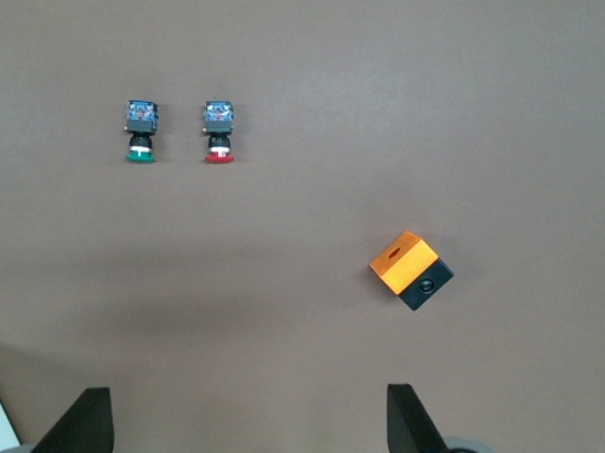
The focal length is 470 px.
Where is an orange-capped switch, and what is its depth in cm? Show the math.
Pixel: (411, 269)
Opposite edges: (390, 246), (433, 293)
Size in the image = sqrt((433 - 390)^2 + (293 - 246)^2) = 64 px
Real size ≈ 8.6 cm
Distance from the camera = focal length * real size / size in the image = 470 * 8.6 / 64 = 63.2 cm
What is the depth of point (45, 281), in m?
0.672
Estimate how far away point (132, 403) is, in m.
0.701
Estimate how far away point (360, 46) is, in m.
0.629
